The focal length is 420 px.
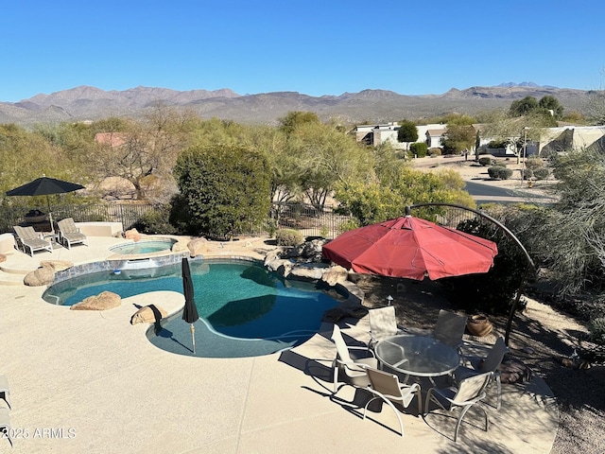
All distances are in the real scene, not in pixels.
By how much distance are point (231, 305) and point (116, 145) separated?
2092 centimetres

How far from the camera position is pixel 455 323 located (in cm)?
723

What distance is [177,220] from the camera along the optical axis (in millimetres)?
18625

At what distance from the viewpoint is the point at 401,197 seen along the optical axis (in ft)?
42.5

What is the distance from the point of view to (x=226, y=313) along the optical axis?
10758mm

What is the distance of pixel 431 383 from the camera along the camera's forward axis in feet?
21.0

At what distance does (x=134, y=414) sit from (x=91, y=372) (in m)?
1.83

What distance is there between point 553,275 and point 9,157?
23.5 m

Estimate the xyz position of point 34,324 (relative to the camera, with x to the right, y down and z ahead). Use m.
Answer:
(-6.12, 2.23, 9.48)

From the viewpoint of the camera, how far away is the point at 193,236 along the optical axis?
18.1 metres

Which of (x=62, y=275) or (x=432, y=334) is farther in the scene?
(x=62, y=275)

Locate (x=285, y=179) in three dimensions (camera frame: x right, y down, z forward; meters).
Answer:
(-0.92, -2.51, 21.84)

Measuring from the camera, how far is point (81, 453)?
5.36 metres

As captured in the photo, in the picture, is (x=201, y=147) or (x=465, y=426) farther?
(x=201, y=147)

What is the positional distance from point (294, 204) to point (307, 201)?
7.54 meters

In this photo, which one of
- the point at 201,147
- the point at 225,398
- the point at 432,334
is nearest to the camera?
the point at 225,398

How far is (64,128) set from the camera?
45.4 meters

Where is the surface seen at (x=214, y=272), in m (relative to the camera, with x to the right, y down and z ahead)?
(-3.06, 1.59, 14.36)

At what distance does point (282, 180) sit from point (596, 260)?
618 inches

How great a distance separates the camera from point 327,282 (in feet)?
39.9

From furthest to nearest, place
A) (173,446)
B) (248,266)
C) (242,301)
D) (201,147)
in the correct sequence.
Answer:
(201,147) → (248,266) → (242,301) → (173,446)

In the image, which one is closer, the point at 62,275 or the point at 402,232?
the point at 402,232

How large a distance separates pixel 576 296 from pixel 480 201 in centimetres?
1814
